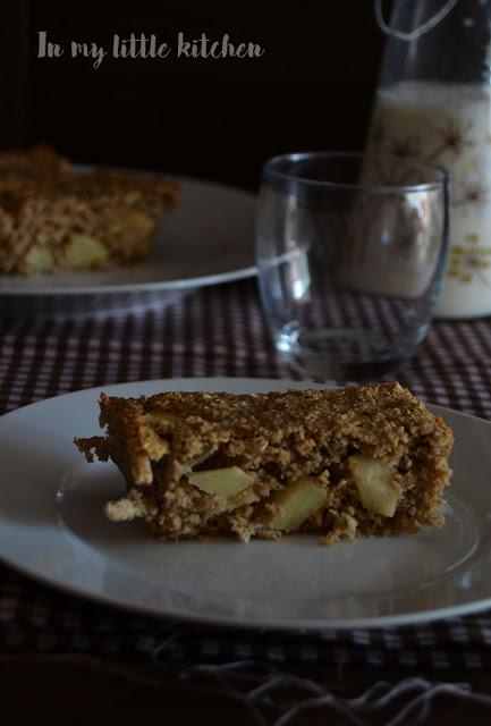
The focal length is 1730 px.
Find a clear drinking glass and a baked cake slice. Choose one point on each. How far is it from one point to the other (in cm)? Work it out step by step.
Clear drinking glass: at (349, 259), depth ≈ 75.2 cm
Baked cake slice: at (276, 462), depth ≈ 54.4 cm
Offset in the image plane ≈ 8.4 cm
Depth offset = 75.2 - 54.4 = 20.8 cm
Distance = √(offset in the image plane² + depth offset²) = √(8.4² + 20.8²) = 22.4 cm
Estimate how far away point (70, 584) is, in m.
0.500
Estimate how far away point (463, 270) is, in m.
0.793
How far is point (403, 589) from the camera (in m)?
0.521
